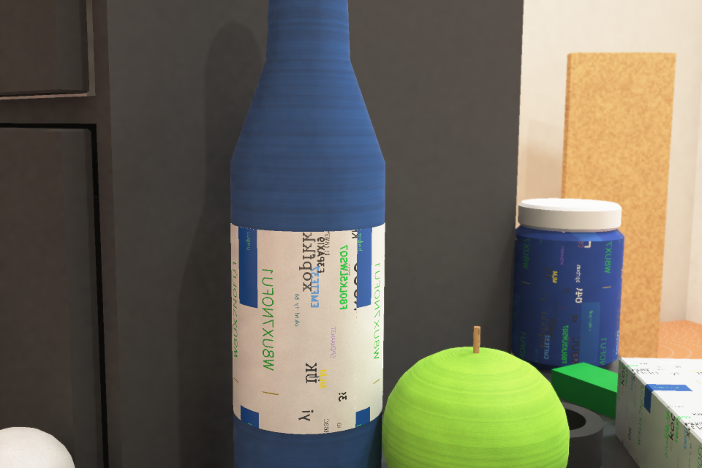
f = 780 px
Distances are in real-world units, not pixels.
How far is the spot at x=332, y=359 away from the spot at x=337, y=451?
36 millimetres
How far is the spot at x=334, y=106 away from the jar near x=567, y=283?
251 millimetres
How far is the spot at x=155, y=299 away from the spot at x=305, y=342?
65 millimetres
